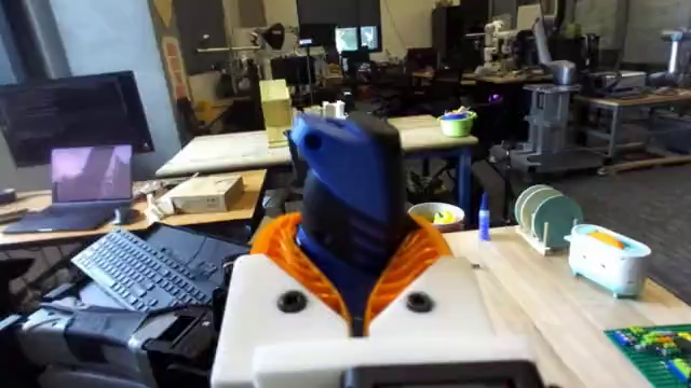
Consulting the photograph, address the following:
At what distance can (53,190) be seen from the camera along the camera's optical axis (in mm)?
1734

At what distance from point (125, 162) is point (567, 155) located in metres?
3.46

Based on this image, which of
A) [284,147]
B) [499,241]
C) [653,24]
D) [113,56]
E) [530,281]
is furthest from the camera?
[653,24]

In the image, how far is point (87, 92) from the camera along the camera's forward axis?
182.3cm

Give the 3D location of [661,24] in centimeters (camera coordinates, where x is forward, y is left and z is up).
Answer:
(375.6, -296.4, 157.6)

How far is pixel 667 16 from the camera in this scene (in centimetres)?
369.5

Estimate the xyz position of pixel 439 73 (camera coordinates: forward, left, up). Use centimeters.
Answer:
(460.8, -104.8, 134.9)

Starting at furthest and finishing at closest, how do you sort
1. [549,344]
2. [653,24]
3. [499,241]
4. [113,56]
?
[653,24] > [113,56] > [499,241] > [549,344]

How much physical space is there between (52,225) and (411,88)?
399.9cm

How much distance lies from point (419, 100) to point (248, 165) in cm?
295.5

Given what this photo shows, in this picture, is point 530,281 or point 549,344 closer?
point 549,344

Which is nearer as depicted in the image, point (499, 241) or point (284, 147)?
point (499, 241)

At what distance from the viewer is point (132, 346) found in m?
0.40

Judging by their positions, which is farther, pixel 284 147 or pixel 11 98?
pixel 284 147

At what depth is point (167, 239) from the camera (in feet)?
3.24

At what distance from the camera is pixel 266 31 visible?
4.86 meters

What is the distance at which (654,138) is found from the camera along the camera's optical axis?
3.65m

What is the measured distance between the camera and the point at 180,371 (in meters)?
0.38

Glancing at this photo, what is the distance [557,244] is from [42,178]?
7.992ft

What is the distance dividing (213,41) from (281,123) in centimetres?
257.5

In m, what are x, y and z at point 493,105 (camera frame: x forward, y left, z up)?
(3.798, -1.383, 0.811)

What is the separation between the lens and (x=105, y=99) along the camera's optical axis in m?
1.85

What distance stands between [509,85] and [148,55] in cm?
317.7
